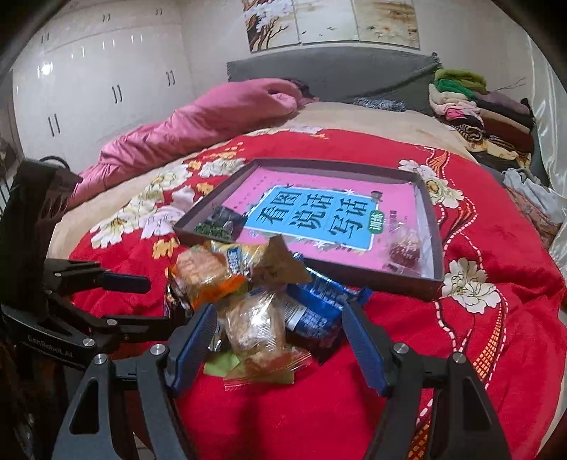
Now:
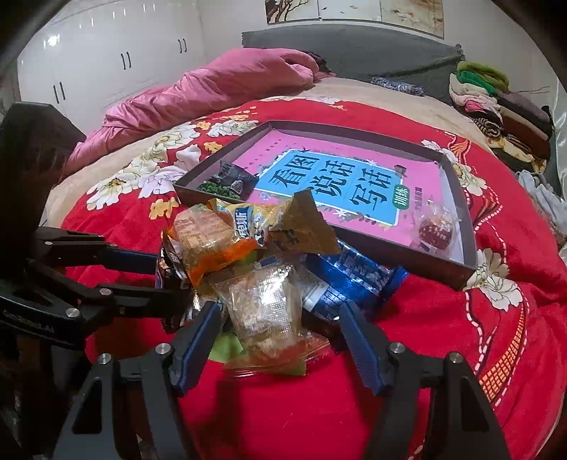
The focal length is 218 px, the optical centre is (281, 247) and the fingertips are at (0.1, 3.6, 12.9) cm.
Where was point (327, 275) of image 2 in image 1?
[305, 299]
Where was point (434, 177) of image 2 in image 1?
[409, 198]
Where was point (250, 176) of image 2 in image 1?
[239, 216]
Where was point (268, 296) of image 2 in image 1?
[256, 318]
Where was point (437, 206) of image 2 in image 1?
[405, 228]
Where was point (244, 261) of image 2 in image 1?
[238, 292]
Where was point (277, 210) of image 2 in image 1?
[259, 251]
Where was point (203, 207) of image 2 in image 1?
[200, 247]
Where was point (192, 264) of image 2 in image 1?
[194, 297]
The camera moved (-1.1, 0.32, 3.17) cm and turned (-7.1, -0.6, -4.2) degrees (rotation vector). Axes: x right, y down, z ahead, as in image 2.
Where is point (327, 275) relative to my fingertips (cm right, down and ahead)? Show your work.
Same point in image 1: (305, 299)
Lens distortion: small
With the camera's turn undone = (305, 299) rotated by (7.1, 0.6, 4.2) degrees = (304, 273)
Shift in x = 304 - 327 = -23 px
Pixels from centre = 304 - 281 = 23 px
Depth = (focal length * move right - pixels from centre * move ahead) / shift = (218 * (-1.1) - 23 * 3.17) / (-23) = (-239.8 - 72.91) / (-23) = -312.71 / (-23) = 13.6 cm
Right of the camera = (x - centre x) * depth / focal length = (327 - 281) * 13.6 / 218 = 2.9 cm
Down from the camera = (y - centre y) * depth / focal length = (275 - 247) * 13.6 / 218 = 1.7 cm
Offset = (right, down, depth) - fingertips = (2.9, 1.7, 13.6) - (0.1, 3.6, 12.9) = (2.8, -1.9, 0.7) cm
If I closed now, would that point be between the fingertips? maybe
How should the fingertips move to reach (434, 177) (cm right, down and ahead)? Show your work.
Same point in image 1: (409, 198)
Lens distortion: too large to triangulate
Depth ~ 23.0 cm
Right of the camera ~ 20.9 cm
Down from the camera ~ -9.5 cm
Offset = (right, down, depth) - fingertips = (20.9, -9.5, 23.0) - (0.1, 3.6, 12.9) = (20.8, -13.1, 10.1) cm
If I closed now, would that point be between the fingertips? no
